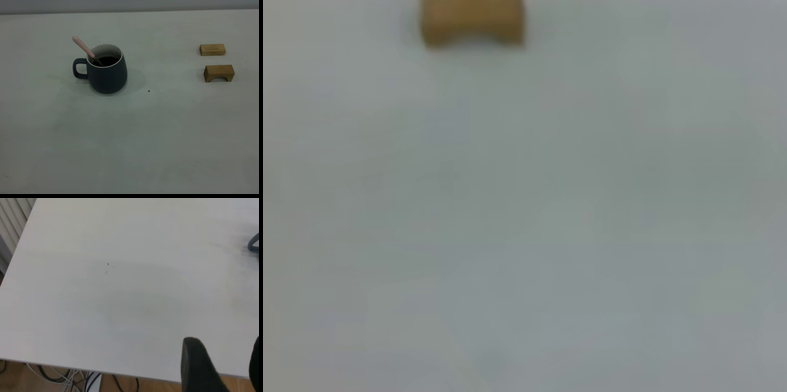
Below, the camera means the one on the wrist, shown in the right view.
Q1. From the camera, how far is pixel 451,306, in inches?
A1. ~21.1 in

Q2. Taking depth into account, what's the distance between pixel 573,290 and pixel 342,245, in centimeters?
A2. ~13.3 cm

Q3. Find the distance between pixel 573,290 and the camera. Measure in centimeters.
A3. ~53.9 cm

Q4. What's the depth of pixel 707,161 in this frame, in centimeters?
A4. ~56.8 cm

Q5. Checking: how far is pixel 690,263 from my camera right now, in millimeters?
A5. ~543 mm

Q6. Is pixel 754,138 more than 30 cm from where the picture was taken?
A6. Yes

